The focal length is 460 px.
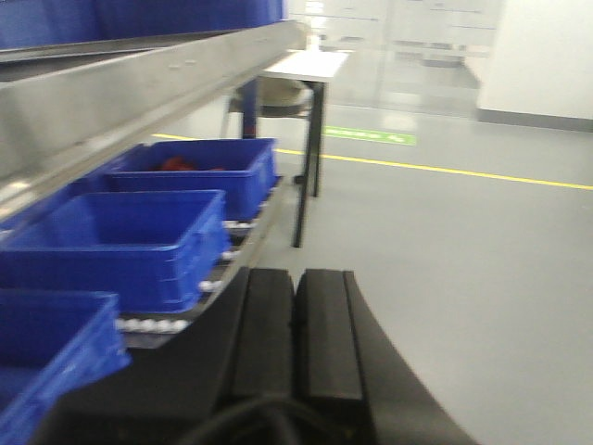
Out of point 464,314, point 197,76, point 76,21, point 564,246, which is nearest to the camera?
point 197,76

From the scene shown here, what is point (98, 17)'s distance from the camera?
1320 mm

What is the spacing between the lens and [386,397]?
0.247ft

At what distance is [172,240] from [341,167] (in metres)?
1.790

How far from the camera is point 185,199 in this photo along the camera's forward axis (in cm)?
121.9

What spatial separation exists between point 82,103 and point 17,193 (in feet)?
0.402

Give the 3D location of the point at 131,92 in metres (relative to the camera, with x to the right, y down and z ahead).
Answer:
(-0.185, -0.132, 0.553)

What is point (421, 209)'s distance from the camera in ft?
7.665

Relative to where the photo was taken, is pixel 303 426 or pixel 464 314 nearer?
pixel 303 426

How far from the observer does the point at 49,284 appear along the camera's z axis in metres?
0.980

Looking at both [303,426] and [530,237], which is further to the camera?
[530,237]

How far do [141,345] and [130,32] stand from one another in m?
0.834

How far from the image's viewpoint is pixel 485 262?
1.895 m

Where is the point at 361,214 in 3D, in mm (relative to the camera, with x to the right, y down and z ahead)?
(377, 62, 2270)

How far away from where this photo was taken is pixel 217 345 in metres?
0.081

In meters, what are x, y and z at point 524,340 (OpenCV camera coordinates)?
(0.761, 0.441, 1.471)

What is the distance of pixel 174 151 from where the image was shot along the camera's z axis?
167.6cm

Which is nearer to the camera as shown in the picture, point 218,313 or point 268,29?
point 218,313

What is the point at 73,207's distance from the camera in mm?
1244

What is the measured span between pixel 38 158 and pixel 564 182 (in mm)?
2993

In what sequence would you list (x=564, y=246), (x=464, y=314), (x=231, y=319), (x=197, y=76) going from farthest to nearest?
(x=564, y=246) → (x=464, y=314) → (x=197, y=76) → (x=231, y=319)

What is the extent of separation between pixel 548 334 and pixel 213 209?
1172mm

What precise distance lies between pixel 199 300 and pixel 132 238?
0.327 meters
